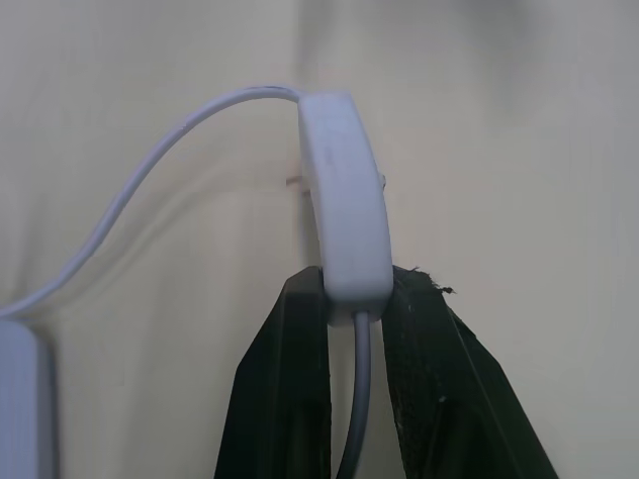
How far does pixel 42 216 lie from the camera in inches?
6.35

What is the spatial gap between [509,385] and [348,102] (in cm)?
6.9

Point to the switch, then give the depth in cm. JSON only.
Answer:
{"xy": [344, 199], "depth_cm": 8.2}

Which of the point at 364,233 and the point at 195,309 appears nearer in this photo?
the point at 364,233

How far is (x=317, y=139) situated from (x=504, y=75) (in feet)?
0.383

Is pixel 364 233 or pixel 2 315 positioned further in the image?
pixel 2 315

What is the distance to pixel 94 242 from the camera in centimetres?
15.2

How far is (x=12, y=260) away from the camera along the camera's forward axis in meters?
0.153

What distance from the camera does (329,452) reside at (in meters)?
0.065

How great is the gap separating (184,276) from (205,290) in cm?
1.0

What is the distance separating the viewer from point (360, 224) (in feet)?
0.261

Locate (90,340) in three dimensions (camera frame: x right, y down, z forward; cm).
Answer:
(-7.7, 3.4, 13.3)

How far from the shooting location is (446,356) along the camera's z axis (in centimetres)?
6.5

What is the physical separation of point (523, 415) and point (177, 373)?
9.9 centimetres

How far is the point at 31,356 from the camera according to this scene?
120 mm

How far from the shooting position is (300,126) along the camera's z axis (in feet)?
0.326

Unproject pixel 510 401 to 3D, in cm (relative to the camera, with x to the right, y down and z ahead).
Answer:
(3.0, 2.5, 6.2)

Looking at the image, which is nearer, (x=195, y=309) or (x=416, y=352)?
(x=416, y=352)
